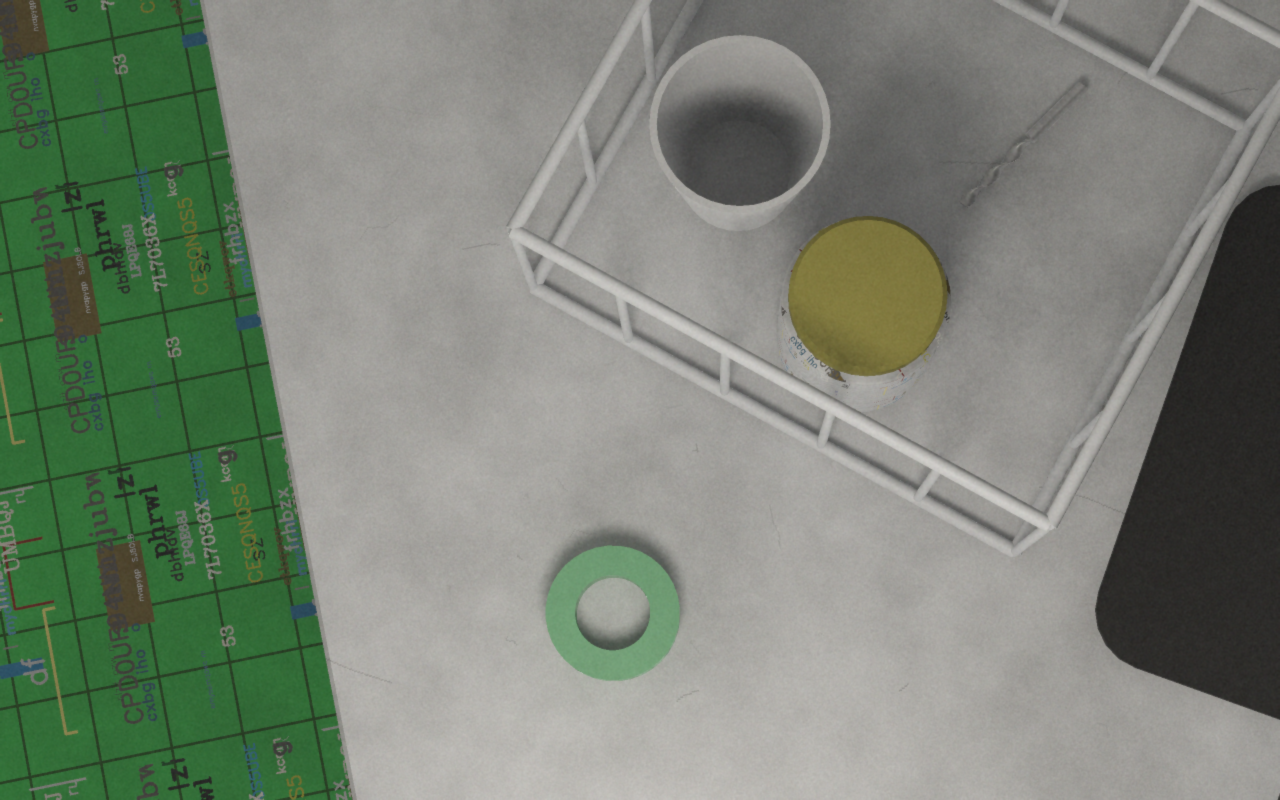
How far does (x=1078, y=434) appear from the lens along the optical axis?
1.367 metres

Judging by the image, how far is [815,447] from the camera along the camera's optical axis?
1.405 meters

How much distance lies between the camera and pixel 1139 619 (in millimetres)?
1389

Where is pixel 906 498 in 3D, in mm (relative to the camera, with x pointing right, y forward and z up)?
(114, 1402, -42)

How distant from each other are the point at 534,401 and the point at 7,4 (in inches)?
43.28

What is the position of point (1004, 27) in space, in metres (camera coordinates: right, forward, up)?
(0.160, 1.430, 0.163)

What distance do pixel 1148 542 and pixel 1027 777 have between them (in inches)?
4.44

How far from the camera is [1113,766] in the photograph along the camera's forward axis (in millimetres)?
1392

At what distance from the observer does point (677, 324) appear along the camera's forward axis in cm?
126.4

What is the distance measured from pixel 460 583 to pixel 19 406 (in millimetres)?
1021

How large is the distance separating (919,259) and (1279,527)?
21.9 centimetres

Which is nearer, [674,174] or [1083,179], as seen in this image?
[674,174]

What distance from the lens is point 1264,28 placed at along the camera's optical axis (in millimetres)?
1272

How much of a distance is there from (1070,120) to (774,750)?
11.92 inches

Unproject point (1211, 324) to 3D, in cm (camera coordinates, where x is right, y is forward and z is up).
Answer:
(24.6, 140.3, 3.2)

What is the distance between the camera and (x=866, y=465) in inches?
55.22

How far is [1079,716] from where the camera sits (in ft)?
4.576

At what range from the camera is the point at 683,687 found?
1.400m

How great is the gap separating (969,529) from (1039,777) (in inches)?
4.32

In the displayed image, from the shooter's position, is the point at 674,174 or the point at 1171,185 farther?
the point at 1171,185
